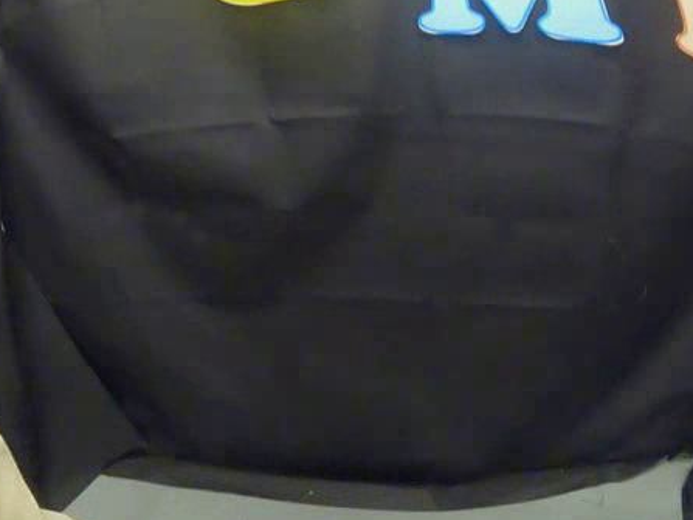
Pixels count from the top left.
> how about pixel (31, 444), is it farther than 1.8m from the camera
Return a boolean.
false
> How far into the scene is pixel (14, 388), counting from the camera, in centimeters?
about 94.9cm
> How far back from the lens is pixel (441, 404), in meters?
about 0.972m
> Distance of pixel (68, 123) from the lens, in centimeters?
about 83.2cm
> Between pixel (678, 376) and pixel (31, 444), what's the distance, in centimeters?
about 158.1cm
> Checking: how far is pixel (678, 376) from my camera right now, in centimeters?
about 91.2cm
